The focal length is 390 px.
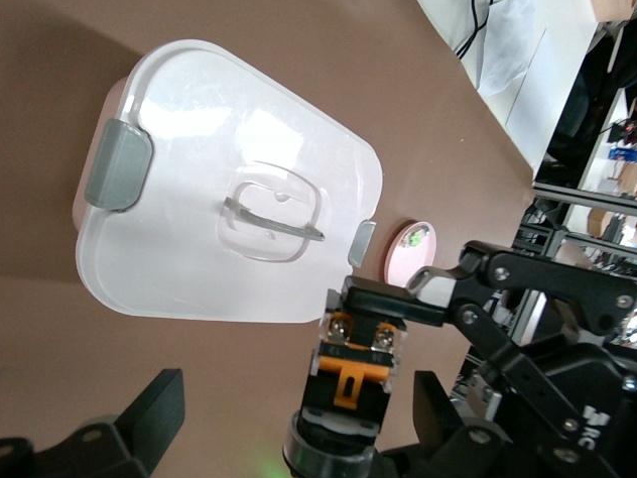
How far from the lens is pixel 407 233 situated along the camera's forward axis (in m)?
0.86

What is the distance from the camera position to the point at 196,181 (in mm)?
333

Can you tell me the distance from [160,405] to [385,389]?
0.297 ft

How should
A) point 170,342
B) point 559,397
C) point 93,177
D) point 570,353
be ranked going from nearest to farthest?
point 559,397, point 570,353, point 93,177, point 170,342

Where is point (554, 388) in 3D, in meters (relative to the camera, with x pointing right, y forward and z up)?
(0.102, 0.165, -0.065)

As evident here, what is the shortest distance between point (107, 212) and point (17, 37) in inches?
7.75

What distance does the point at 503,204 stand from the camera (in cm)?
122.2

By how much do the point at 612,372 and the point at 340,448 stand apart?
13.2 centimetres

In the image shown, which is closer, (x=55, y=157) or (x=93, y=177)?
(x=93, y=177)

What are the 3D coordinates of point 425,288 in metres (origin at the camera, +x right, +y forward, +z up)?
(0.050, 0.181, -0.023)

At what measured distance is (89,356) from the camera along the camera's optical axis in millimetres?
468

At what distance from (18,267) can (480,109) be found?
95.6 centimetres

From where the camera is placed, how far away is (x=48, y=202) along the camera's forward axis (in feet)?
1.30

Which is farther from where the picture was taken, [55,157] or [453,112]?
[453,112]

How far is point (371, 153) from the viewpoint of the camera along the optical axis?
481 millimetres

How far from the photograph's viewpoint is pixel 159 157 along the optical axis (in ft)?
1.00

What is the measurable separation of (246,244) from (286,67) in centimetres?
28.7

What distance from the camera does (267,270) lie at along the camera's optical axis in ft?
1.38

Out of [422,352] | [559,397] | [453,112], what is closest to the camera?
[559,397]

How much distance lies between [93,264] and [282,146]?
197 mm

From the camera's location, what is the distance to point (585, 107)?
2.03 meters

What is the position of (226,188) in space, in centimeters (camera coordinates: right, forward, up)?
(-8.3, 35.5, 4.6)
